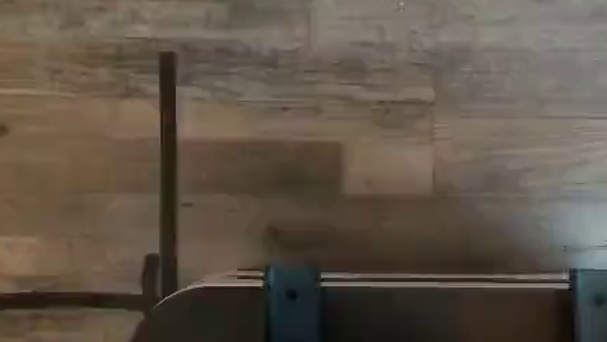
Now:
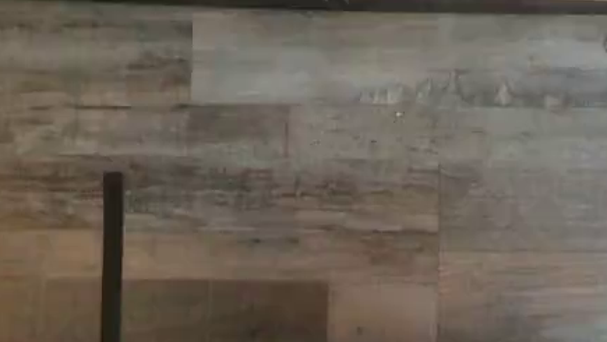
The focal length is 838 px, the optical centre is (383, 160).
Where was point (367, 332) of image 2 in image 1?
[375, 183]
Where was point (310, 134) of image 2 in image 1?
[328, 20]
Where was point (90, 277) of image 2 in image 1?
[150, 136]
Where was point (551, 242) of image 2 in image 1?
[528, 110]
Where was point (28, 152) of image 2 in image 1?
[97, 35]
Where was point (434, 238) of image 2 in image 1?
[431, 106]
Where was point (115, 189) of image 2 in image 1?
[169, 64]
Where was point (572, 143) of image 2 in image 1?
[548, 26]
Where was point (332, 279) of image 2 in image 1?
[347, 140]
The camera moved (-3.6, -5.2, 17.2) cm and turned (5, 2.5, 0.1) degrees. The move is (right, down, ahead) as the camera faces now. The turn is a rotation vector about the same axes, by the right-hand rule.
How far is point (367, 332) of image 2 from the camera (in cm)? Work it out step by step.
Same point in image 1: (375, 183)
Lens distortion: small
With the camera's turn undone = (375, 183) rotated by (-5, -2.5, -0.1) degrees = (338, 257)
Disparity in y = 257 − 332 = -75 px
Pixels from centre = 257 − 160 = 97 px
Depth = (focal length × move down − pixels from centre × move ahead) ÷ disparity = (838 × (-5.2) − 97 × 17.2) ÷ (-75) = (-4357.6 − 1668.4) ÷ (-75) = -6026 ÷ (-75) = 80.3 cm
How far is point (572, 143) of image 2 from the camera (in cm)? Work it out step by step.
Same point in image 1: (548, 26)
Lens distortion: small
With the camera's turn undone = (548, 26) rotated by (-5, -2.5, -0.1) degrees = (509, 101)
Disparity in x = 509 − 572 = -63 px
Pixels from centre = 509 − 383 = 126 px
Depth = (focal length × move right − pixels from centre × move ahead) ÷ disparity = (838 × (-3.6) − 126 × 17.2) ÷ (-63) = (-3016.8 − 2167.2) ÷ (-63) = -5184 ÷ (-63) = 82.3 cm
